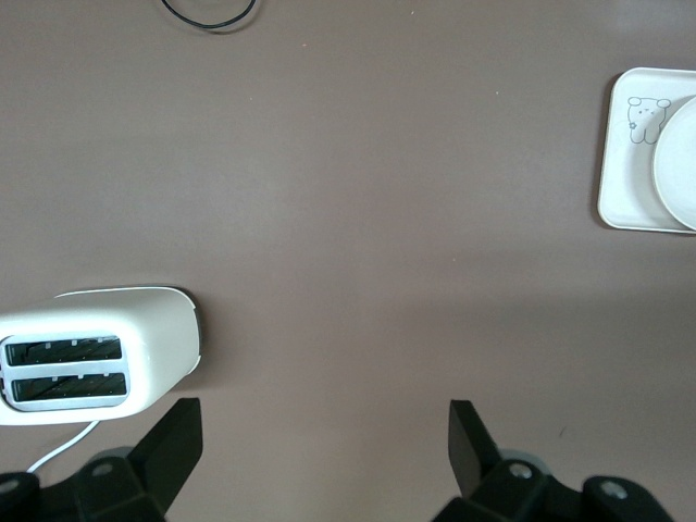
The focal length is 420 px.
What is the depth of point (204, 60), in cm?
58.3
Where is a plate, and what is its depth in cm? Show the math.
Pixel: (675, 151)
Edge pixels: (674, 113), (674, 216)
Span in pixels = 216 - 113 = 103 px
Physical span ≈ 14.3 cm
Depth = focal length × physical span / span in pixels = 420 × 14.3 / 103 = 58.3 cm
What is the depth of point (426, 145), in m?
0.596
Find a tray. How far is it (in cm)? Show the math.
Pixel: (646, 95)
Edge pixels: (647, 67), (647, 230)
Span in pixels = 230 - 67 = 163 px
Physical span ≈ 22.7 cm
Depth = focal length × physical span / span in pixels = 420 × 22.7 / 163 = 58.5 cm
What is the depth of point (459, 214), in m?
0.606
